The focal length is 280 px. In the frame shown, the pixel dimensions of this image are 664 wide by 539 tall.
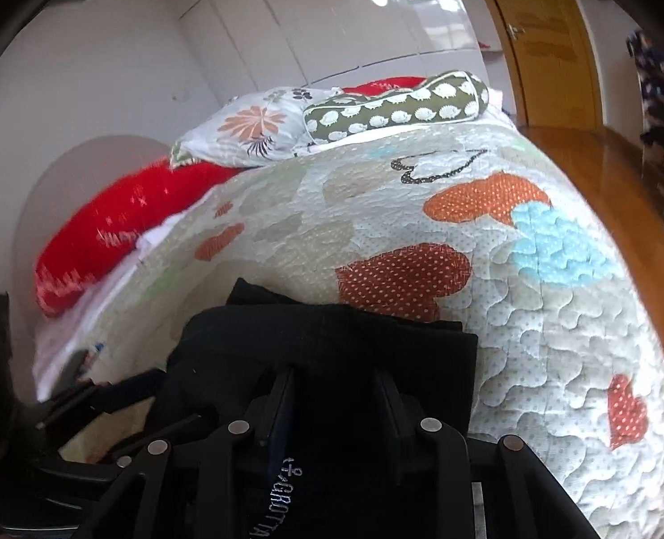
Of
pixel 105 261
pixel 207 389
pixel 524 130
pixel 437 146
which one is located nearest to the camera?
pixel 207 389

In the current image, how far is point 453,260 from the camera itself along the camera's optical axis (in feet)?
0.571

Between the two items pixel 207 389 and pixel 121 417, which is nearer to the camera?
pixel 207 389

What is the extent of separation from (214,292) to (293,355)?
18.6 centimetres

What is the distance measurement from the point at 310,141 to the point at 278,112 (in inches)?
5.94

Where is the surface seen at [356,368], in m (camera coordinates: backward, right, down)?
(-0.113, 0.011, 0.042)

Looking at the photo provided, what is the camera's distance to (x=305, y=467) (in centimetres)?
8.9

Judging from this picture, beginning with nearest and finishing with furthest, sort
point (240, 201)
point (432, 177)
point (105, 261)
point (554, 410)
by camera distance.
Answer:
point (554, 410)
point (432, 177)
point (240, 201)
point (105, 261)

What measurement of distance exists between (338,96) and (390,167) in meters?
0.391

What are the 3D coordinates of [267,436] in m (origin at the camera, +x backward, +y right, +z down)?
(-0.068, -0.019, 0.048)

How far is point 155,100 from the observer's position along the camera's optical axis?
1.486m

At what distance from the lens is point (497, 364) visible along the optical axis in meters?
0.113

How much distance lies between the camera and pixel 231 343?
14.2 centimetres

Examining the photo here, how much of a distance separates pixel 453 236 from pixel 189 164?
77.6cm

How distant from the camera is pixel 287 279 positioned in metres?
0.234

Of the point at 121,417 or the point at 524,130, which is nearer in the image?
the point at 121,417

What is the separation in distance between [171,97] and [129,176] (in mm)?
1527

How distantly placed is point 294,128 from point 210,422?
736 mm

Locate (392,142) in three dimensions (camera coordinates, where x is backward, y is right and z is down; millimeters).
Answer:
(-434, 103, -222)

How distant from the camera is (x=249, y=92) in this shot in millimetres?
1940

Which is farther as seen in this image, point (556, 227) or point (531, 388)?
point (556, 227)

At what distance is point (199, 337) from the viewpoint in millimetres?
161

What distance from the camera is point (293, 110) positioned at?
2.316 feet
